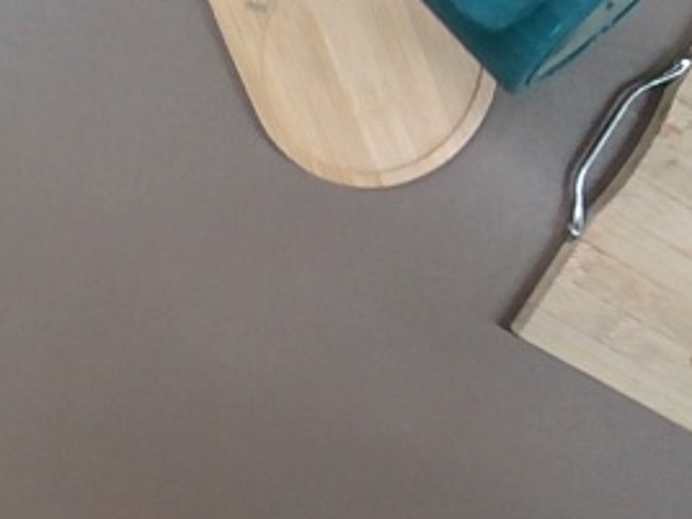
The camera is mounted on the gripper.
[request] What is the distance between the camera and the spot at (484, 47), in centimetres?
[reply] roughly 30.6 cm
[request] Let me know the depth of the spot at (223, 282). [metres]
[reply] roughly 0.570 m
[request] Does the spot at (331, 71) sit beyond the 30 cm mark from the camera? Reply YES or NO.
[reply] YES
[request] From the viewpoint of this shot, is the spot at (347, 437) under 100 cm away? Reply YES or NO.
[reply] YES
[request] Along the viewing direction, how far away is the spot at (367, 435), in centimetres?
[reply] roughly 60.4 cm
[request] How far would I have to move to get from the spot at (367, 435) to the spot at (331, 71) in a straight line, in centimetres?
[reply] roughly 21.4 cm
